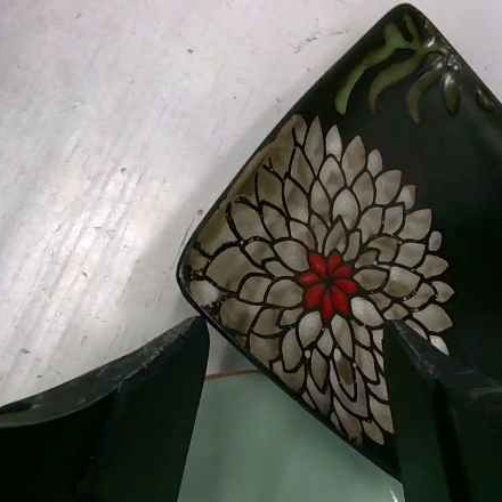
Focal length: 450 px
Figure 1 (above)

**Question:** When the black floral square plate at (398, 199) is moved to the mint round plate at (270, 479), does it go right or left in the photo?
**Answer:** Left.

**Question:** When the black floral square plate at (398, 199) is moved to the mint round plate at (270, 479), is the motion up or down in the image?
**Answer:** Down.

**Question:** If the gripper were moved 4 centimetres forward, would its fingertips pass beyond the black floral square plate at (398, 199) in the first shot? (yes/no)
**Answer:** No.

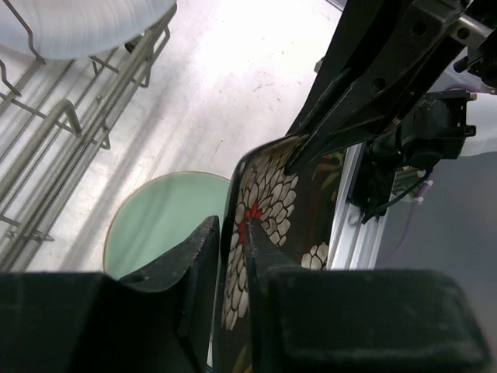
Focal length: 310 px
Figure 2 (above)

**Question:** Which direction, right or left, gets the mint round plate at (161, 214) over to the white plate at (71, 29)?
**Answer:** Left.

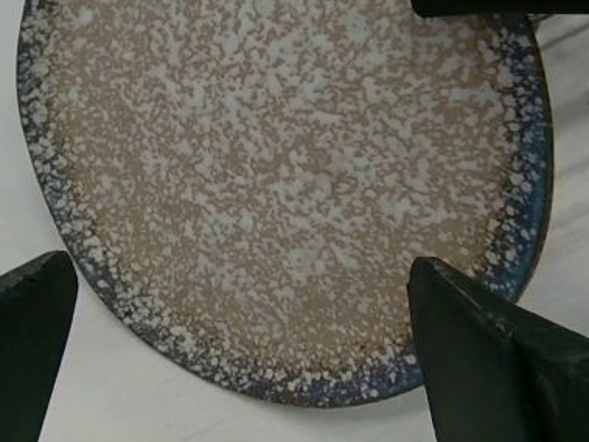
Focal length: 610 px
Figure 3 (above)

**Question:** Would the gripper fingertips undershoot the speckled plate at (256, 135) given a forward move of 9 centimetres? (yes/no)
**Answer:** Yes.

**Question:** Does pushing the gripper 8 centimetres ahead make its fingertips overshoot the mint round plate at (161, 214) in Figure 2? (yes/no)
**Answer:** No.

